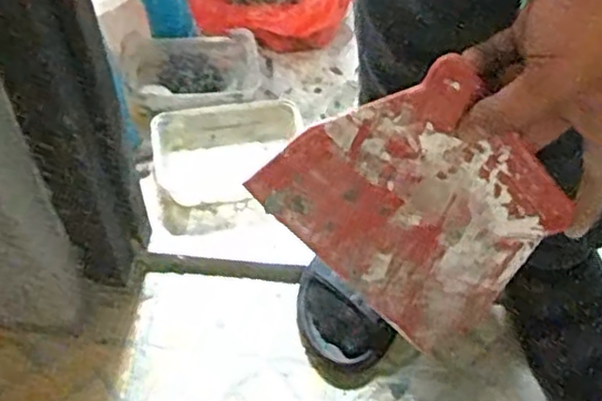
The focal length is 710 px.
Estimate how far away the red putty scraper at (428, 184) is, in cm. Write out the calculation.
Endpoints: (311, 125), (480, 318)
True size ≈ 14.8 cm
Apparent size = √((480 − 311)² + (318 − 125)²) = 257 px
Distance from the camera = focal length × true size ÷ apparent size = 710 × 14.8 ÷ 257 = 40.9 cm
